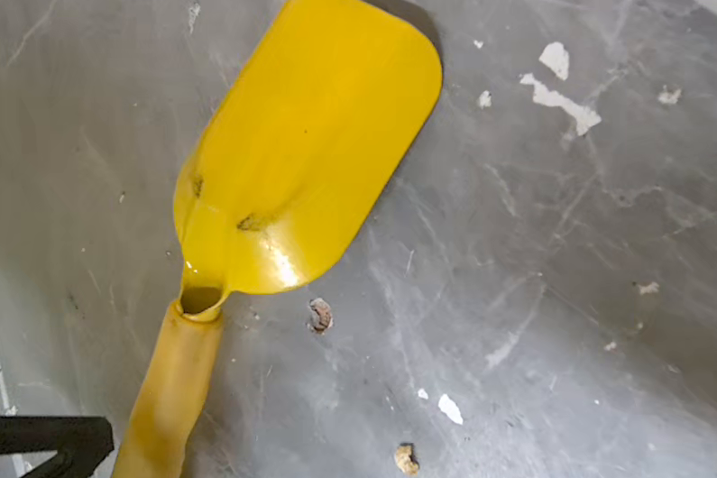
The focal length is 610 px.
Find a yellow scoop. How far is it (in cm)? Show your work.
Pixel: (333, 96)
Edge pixels: (174, 207), (300, 284)
Size in the image = sqrt((300 - 174)^2 + (284 - 207)^2) = 148 px
Real size: about 4.5 cm
Distance = focal length * real size / size in the image = 610 * 4.5 / 148 = 18.5 cm
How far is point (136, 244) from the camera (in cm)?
23.5
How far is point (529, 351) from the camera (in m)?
0.166
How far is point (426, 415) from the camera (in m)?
0.180
